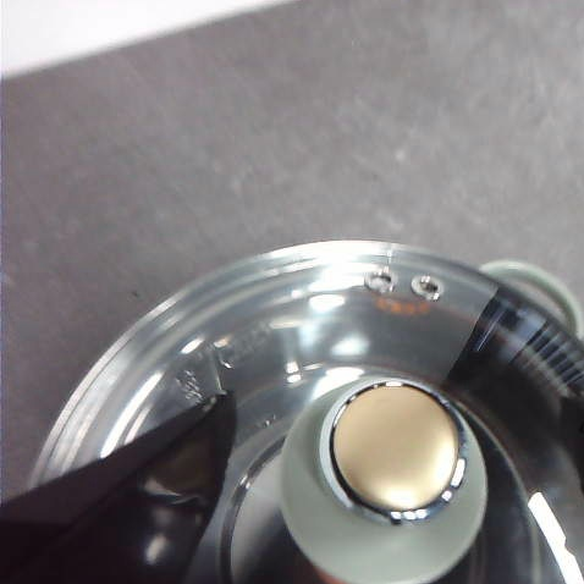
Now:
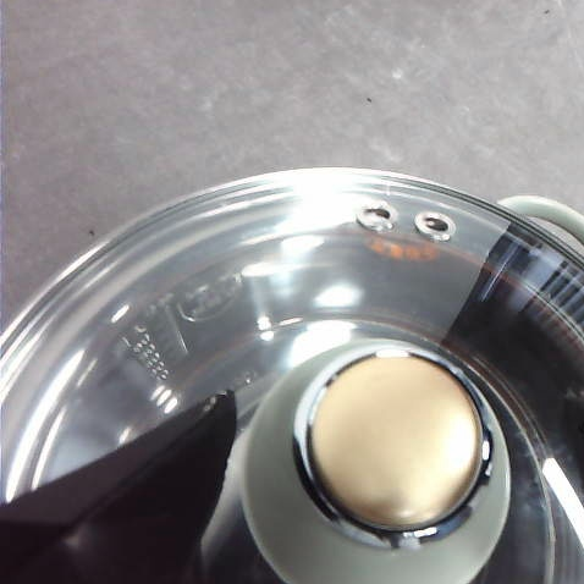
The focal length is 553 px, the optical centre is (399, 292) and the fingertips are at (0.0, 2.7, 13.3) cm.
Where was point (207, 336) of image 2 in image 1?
[239, 379]
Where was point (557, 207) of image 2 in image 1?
[533, 270]
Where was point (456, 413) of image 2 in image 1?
[440, 429]
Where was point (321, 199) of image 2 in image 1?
[335, 267]
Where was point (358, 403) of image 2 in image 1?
[368, 418]
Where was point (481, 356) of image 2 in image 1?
[476, 399]
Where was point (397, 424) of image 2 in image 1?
[396, 435]
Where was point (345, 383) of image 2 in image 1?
[359, 403]
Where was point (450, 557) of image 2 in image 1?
[436, 539]
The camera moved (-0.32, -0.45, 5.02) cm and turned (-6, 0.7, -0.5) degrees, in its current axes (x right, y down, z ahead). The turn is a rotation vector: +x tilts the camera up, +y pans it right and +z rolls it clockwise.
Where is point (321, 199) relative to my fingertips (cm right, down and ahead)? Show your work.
Match in image 1: (335, 267)
Lens distortion: small
Corrected for the turn = (335, 267) rotated by (6, -0.7, 0.5) degrees = (328, 208)
Disparity in y = 208 − 199 = 9 px, too small to triangulate
Estimated depth ≈ 22.5 cm
Right of the camera = (x − centre x) × depth ÷ focal length = (321 − 399) × 22.5 ÷ 553 = -3.2 cm
Down from the camera = (y − centre y) × depth ÷ focal length = (199 − 292) × 22.5 ÷ 553 = -3.8 cm
Offset = (right, down, depth) − fingertips = (-3.2, -3.8, 22.5) − (0.0, 2.7, 13.3) = (-3.2, -6.5, 9.2) cm
Would the fingertips close on that exact spot? no
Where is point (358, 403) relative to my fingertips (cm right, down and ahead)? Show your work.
Match in image 1: (368, 418)
Lens distortion: small
Corrected for the turn = (368, 418) rotated by (6, -0.7, 0.5) degrees = (361, 358)
Disparity in y = 358 − 403 = -45 px
Pixels from centre = 358 − 292 = 66 px
Depth = (focal length × move down − pixels from centre × move ahead) ÷ disparity = (553 × (-0.45) − 66 × 5.02) ÷ (-45) = (-248.85 − 331.32) ÷ (-45) = -580.17 ÷ (-45) = 12.9 cm
Right of the camera = (x − centre x) × depth ÷ focal length = (358 − 399) × 12.9 ÷ 553 = -1.0 cm
Down from the camera = (y − centre y) × depth ÷ focal length = (403 − 292) × 12.9 ÷ 553 = 2.6 cm
Offset = (right, down, depth) − fingertips = (-1.0, 2.6, 12.9) − (0.0, 2.7, 13.3) = (-1.0, -0.1, -0.4) cm
Would the fingertips close on that exact spot? yes
